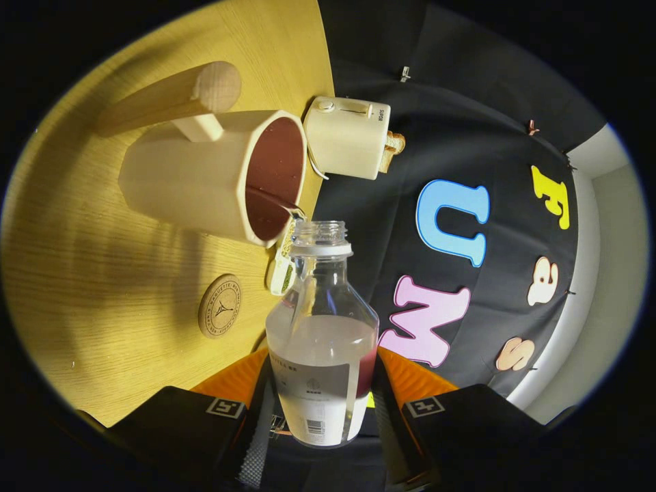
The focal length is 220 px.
Can you see whether the white toaster at (348, 136) or the round cork coaster at (219, 306) is farther from the camera? -> The white toaster
Does the cream cup at (192, 174) fall at a range of less than 3 centimetres from the camera? -> No
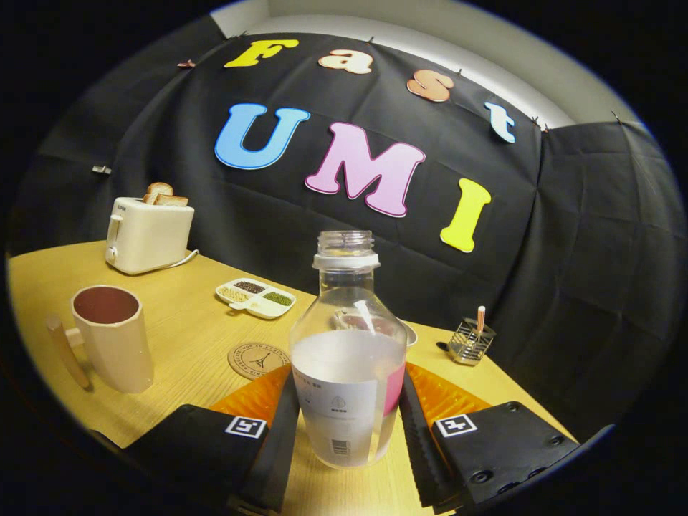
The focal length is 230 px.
Can you see whether the divided dish at (256, 295) or the round coaster at (257, 357) is farther from the camera? -> The divided dish
Does the spot at pixel (198, 231) fall at a range of less than 100 centimetres from the camera? -> Yes
